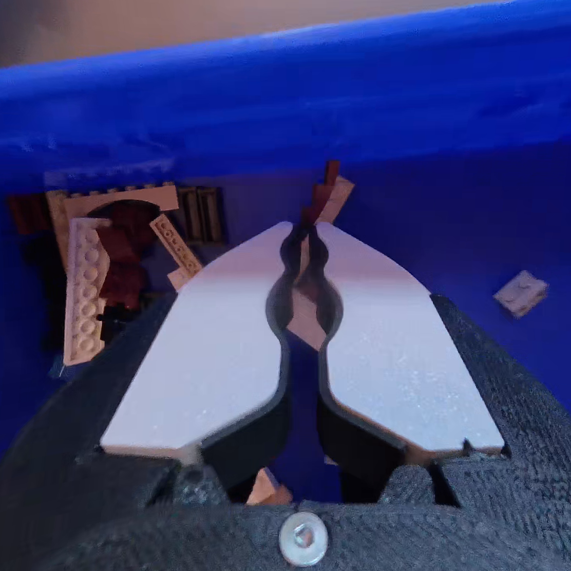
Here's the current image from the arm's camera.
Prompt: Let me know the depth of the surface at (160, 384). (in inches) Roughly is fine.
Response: approx. 3 in

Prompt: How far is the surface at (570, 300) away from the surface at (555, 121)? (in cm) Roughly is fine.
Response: approx. 8 cm

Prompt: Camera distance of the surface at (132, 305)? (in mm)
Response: approx. 181 mm

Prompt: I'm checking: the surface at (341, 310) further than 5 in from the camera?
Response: nope

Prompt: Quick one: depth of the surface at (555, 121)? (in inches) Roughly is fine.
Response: approx. 5 in

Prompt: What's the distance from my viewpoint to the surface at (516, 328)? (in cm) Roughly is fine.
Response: approx. 17 cm

